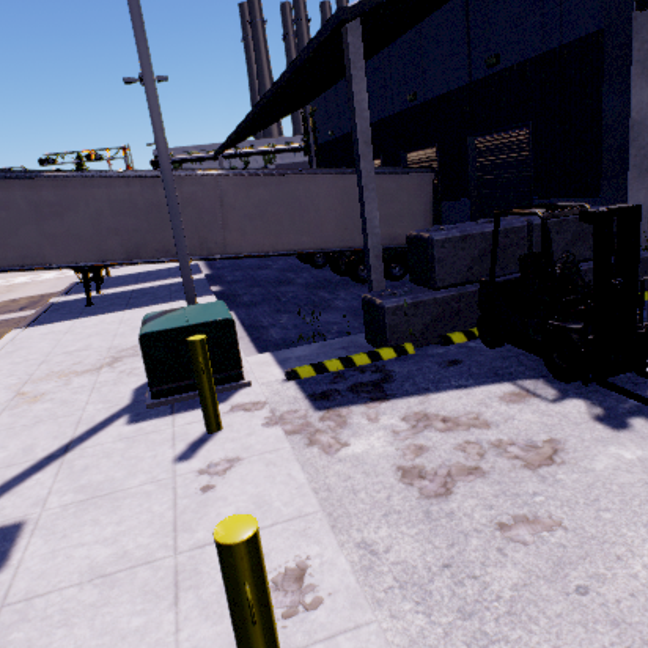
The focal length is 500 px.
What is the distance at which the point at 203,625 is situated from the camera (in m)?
3.40

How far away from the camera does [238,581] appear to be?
2378mm

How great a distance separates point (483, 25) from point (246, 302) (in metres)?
10.7

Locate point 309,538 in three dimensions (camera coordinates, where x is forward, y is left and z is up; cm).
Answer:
(408, 12, -173)

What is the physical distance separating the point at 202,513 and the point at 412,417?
9.09 feet

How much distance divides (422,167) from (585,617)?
16488 mm

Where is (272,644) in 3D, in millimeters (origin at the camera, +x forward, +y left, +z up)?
(2538, 252, -1597)

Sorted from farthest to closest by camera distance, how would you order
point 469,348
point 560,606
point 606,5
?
point 606,5 → point 469,348 → point 560,606

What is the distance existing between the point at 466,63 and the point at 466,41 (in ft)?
1.95

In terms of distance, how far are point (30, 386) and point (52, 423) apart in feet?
7.22

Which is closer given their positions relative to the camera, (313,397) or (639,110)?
(313,397)

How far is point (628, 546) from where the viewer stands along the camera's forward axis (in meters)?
3.75

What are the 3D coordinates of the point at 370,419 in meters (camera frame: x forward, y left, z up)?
(6.30, -0.59, -1.19)

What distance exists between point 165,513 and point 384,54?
66.5 feet

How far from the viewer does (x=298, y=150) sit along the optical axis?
7660 centimetres

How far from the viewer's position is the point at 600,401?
5965 mm

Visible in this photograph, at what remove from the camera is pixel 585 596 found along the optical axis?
133 inches

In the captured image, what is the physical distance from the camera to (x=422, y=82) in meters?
17.7

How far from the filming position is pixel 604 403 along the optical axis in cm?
591

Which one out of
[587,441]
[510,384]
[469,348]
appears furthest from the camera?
[469,348]

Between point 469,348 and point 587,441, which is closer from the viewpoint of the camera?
point 587,441

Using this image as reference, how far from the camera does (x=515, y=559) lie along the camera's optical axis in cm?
378

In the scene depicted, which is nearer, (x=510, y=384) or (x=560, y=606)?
(x=560, y=606)
